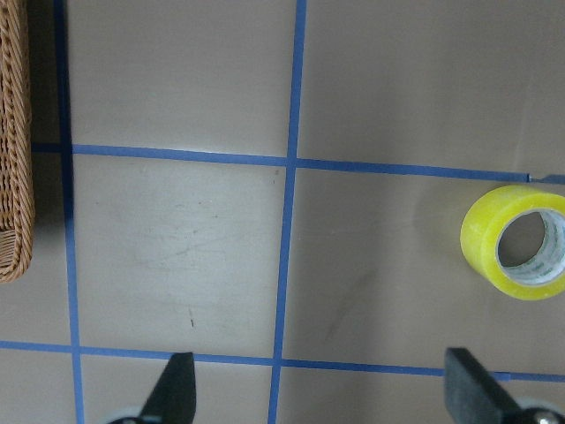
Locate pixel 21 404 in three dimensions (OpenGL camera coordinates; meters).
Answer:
(-0.330, -0.240, -0.505)

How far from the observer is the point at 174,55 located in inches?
16.09

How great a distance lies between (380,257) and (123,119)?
0.313 m

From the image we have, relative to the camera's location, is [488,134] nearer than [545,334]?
Yes

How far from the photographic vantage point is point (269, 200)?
443 millimetres

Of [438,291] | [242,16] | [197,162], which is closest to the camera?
[242,16]

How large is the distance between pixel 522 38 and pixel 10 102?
490 mm

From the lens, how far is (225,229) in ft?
1.477

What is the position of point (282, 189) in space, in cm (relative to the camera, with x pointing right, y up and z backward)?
(-0.5, 2.3, -43.9)

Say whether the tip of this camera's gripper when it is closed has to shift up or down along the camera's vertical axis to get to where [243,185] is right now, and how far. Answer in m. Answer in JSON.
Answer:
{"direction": "up", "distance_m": 0.086}

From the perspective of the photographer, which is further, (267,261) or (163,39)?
(267,261)

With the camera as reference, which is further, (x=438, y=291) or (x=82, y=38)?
(x=438, y=291)

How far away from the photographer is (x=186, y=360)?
0.452 ft

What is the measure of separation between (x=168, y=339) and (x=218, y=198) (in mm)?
183

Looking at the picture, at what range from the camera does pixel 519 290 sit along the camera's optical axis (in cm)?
41.4

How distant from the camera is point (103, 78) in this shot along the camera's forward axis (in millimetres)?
415

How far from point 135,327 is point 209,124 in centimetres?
25.3

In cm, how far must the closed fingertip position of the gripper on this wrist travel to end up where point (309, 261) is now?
29.8

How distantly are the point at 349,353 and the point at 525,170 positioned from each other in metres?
0.284

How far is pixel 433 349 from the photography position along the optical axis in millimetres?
482

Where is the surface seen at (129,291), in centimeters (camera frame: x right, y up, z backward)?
(-18.0, -9.2, -46.8)

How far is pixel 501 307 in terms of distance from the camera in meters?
0.472

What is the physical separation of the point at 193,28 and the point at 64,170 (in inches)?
7.99

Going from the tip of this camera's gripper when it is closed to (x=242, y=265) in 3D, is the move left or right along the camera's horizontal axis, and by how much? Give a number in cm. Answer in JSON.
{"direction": "left", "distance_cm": 6.1}

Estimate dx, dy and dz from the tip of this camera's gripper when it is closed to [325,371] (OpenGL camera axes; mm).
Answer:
(35, -134, -330)

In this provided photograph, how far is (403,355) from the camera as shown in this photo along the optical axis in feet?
1.589

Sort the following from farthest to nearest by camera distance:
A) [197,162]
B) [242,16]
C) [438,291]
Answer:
[438,291], [197,162], [242,16]
